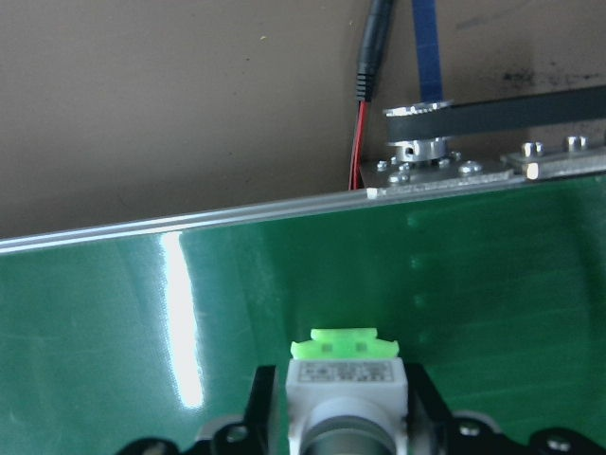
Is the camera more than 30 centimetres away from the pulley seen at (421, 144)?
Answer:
No.
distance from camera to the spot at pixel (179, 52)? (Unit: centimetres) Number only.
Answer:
20.5
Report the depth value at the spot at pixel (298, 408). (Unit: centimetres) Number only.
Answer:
13.5
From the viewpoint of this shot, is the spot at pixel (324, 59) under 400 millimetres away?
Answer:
Yes.
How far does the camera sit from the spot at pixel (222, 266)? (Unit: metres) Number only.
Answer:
0.157
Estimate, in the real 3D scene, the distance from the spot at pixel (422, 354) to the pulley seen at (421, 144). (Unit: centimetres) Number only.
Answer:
7.9
